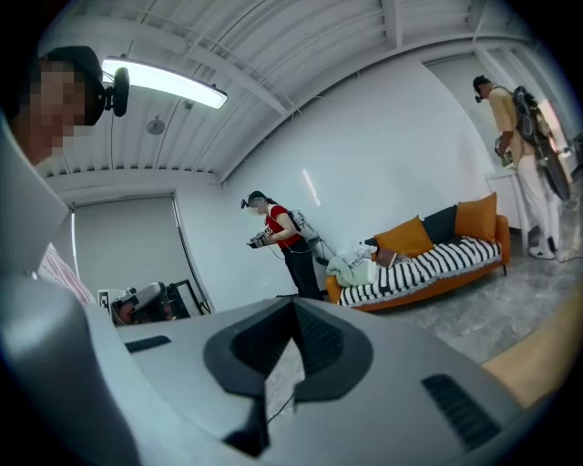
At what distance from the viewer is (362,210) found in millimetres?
1456

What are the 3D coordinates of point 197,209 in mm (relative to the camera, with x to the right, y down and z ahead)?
(-1589, -324, 1983)

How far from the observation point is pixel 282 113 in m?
1.50

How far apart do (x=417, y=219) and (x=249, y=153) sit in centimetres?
259.8

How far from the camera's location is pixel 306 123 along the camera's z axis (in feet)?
5.20

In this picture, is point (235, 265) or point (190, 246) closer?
point (190, 246)

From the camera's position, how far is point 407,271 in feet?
2.84

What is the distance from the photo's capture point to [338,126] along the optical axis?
140.1 centimetres

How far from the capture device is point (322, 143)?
1539 mm

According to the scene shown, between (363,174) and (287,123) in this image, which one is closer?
(363,174)

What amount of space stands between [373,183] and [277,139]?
149.9cm

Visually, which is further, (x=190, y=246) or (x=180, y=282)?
(x=190, y=246)

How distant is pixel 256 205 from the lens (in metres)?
1.35

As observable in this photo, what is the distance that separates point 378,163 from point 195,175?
2842 millimetres

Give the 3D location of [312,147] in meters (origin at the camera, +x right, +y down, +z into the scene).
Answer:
(0.252, -1.058, 1.616)

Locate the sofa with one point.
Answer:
(427,270)

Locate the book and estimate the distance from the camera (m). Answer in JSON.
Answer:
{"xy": [387, 259], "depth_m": 1.089}

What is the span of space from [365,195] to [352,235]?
48.6cm

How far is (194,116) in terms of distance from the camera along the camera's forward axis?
3.686 feet
